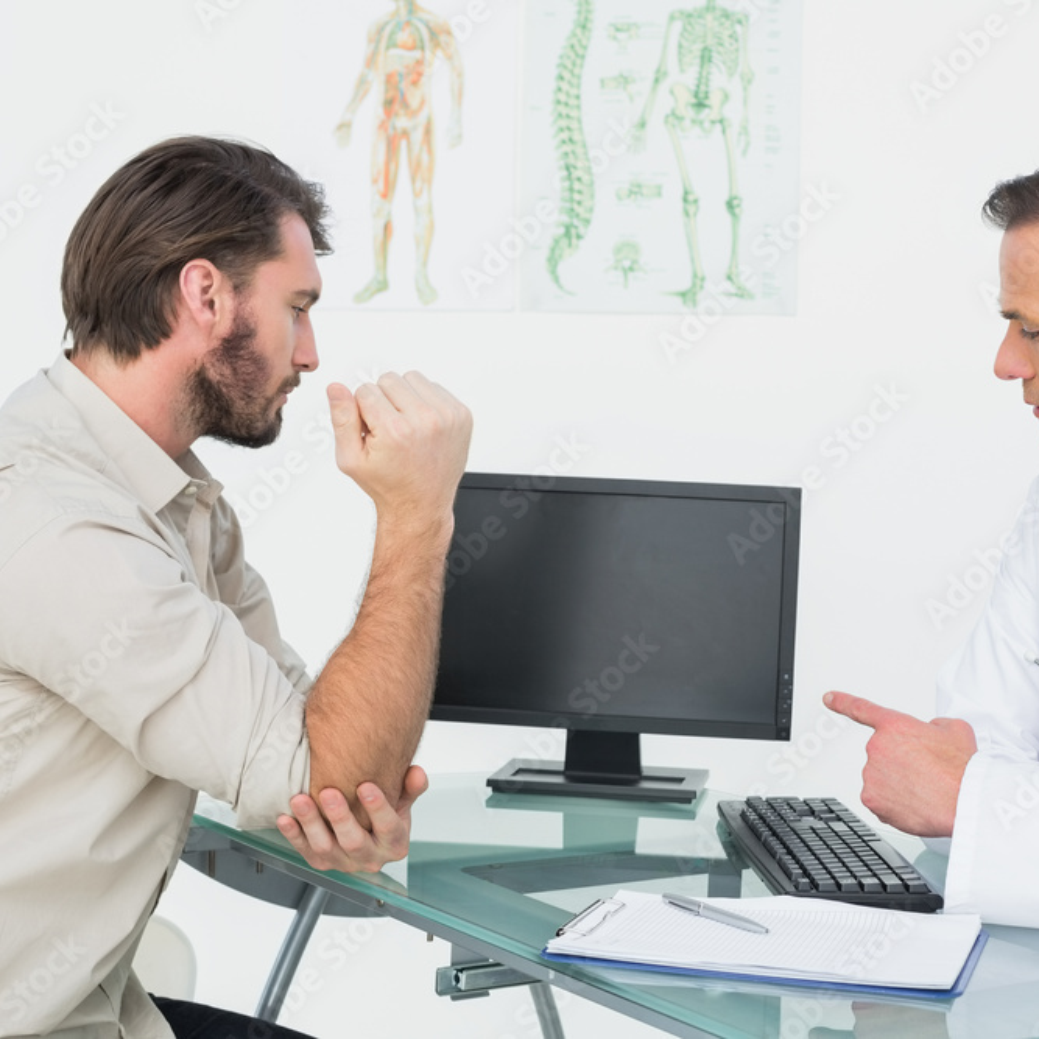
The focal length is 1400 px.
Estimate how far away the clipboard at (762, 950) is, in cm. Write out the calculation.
Edges: (570, 919), (975, 959)
Actual size across the view ≈ 35.6 cm
Size in the image = √((975 - 570)² + (959 - 919)²) = 407 px
Depth = focal length · actual size / size in the image = 1400 · 35.6 / 407 = 122.5 cm
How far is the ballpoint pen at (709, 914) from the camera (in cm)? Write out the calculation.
Edges: (662, 896), (768, 930)
Actual size across the view ≈ 10.4 cm
Size in the image = √((768 - 662)² + (930 - 896)²) = 111 px
Depth = focal length · actual size / size in the image = 1400 · 10.4 / 111 = 131.2 cm
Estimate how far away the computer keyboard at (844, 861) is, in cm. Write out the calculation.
Edges: (718, 803), (941, 908)
Actual size across the view ≈ 27.0 cm
Size in the image = √((941 - 718)² + (908 - 803)²) = 246 px
Depth = focal length · actual size / size in the image = 1400 · 27.0 / 246 = 153.7 cm
